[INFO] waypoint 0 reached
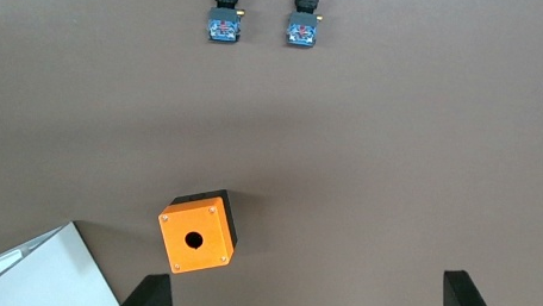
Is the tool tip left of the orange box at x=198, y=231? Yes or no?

No.

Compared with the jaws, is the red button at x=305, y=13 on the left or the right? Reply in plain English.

In the photo, the red button at x=305, y=13 is found to the left of the gripper.

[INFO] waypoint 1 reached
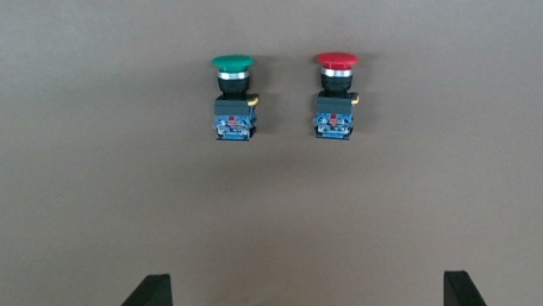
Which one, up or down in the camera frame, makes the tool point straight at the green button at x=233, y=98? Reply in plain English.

The gripper, to aim squarely at the green button at x=233, y=98, must move in the image up.

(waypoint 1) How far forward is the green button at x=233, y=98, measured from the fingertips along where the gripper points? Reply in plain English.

Measured along the approach axis, the fingertips are short of the green button at x=233, y=98 by 0.284 meters.

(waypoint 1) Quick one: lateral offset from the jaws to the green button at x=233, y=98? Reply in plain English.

The arm's lateral step to align the jaws with the green button at x=233, y=98 is 0.087 meters left.

